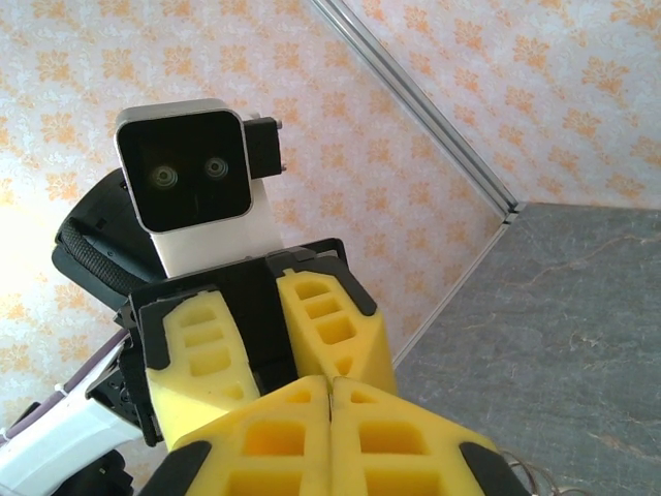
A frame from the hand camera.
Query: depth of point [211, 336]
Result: Around 12.0 centimetres.
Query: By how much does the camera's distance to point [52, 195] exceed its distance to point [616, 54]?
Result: Around 23.0 centimetres.
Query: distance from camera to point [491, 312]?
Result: Around 67.4 centimetres.
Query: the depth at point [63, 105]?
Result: Around 64.9 centimetres.
